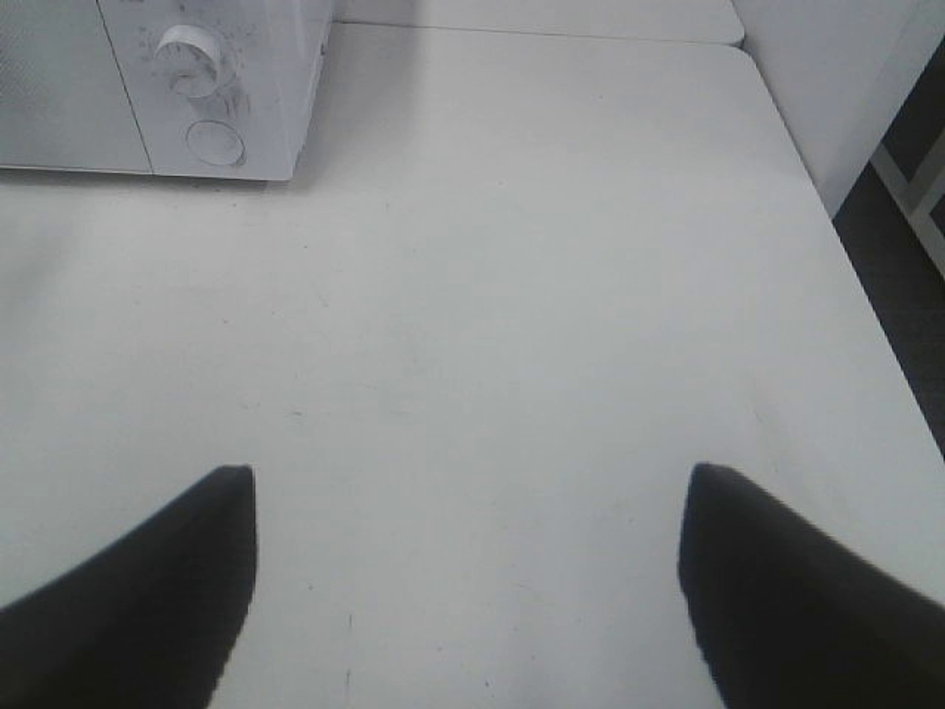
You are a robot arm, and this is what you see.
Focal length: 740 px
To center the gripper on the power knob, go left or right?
Looks like left.
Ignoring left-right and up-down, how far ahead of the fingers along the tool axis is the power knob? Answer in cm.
34 centimetres from the fingertips.
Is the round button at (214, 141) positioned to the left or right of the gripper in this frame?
Left!
